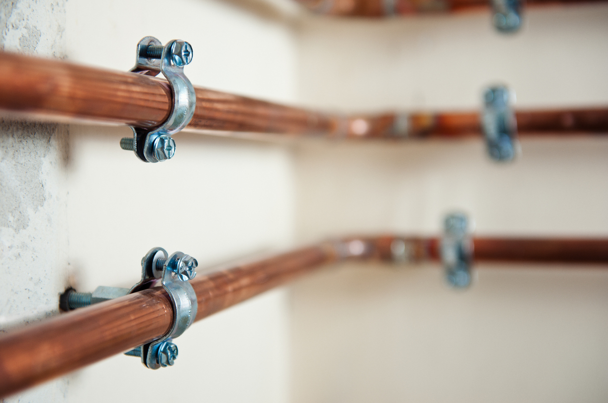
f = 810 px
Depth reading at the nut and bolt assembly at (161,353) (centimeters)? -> 32.3cm
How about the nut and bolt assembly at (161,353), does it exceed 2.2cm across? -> no
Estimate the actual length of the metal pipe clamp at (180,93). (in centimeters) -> 4.8cm
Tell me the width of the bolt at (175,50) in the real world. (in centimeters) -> 0.8cm
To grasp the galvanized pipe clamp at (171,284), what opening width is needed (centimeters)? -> 4.5cm
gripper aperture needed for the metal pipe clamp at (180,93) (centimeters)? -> 2.8cm
